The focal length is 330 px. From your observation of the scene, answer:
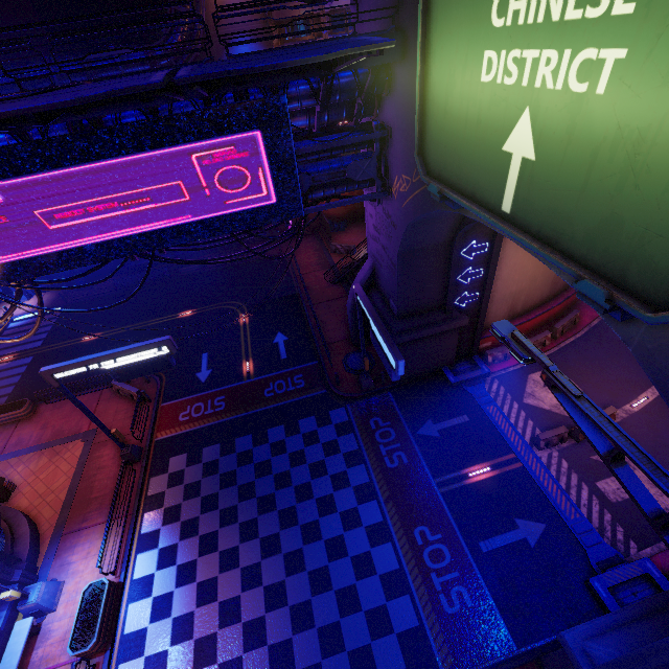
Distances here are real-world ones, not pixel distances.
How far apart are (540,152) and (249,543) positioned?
16.9m

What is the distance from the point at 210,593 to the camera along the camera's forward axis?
13.6m

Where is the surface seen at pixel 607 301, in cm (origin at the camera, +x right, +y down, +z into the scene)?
(392, -47, 480)

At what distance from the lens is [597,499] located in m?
14.3

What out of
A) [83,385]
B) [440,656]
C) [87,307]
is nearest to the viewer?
[440,656]

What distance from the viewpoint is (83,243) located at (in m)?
11.8

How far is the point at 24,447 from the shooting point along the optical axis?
20.0 m

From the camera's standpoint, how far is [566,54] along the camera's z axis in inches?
182

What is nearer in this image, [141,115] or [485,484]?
[141,115]

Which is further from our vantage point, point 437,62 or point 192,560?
point 192,560

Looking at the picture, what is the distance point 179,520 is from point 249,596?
5014 mm

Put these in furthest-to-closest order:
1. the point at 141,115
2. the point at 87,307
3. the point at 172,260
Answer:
the point at 87,307, the point at 172,260, the point at 141,115

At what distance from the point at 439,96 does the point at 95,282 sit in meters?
13.9

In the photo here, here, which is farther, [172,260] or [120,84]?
[172,260]

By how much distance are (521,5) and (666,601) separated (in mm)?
13734

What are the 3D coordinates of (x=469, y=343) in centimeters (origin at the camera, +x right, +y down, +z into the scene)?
(812, 53, 2006)

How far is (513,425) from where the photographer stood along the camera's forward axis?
17.2 m

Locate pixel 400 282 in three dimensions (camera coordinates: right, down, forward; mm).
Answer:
(3175, -2475, 16000)

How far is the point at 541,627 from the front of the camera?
11617mm

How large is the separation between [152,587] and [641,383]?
1021 inches

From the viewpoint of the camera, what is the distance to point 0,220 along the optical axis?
34.0 feet

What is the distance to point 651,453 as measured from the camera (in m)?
15.4

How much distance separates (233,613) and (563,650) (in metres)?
11.1
